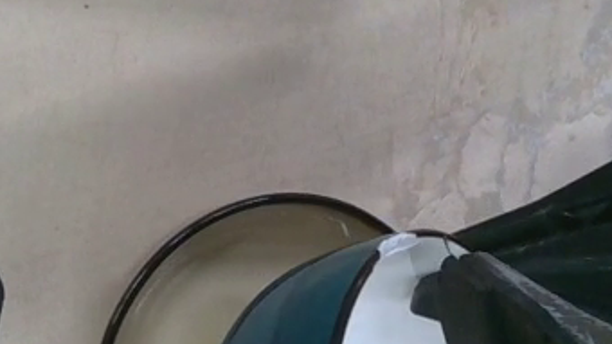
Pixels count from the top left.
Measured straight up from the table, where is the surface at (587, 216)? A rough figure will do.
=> 15 cm.
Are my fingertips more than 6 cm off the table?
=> Yes.
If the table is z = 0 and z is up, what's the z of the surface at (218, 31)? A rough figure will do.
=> 0 cm.
